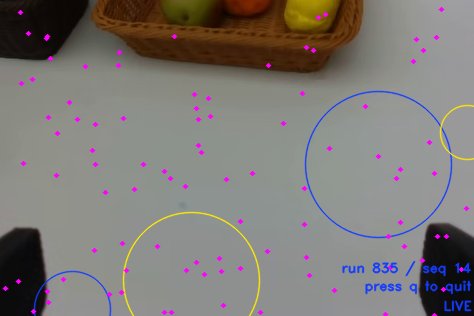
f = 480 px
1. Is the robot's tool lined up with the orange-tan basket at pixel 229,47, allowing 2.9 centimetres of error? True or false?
False
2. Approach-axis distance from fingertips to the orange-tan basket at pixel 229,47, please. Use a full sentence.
To be level with the orange-tan basket at pixel 229,47, the gripper must still advance 41.9 centimetres.
